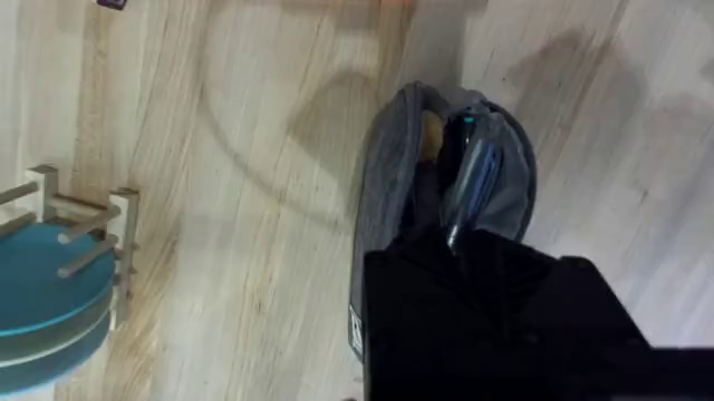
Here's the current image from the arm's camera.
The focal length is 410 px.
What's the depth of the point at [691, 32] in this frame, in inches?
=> 11.0 in
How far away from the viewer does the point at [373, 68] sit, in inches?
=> 11.6 in
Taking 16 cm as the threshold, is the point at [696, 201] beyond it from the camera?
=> Yes
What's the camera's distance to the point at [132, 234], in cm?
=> 33.9 cm
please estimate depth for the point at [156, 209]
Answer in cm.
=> 33.6 cm
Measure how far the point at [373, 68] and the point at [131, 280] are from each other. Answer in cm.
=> 27.4 cm
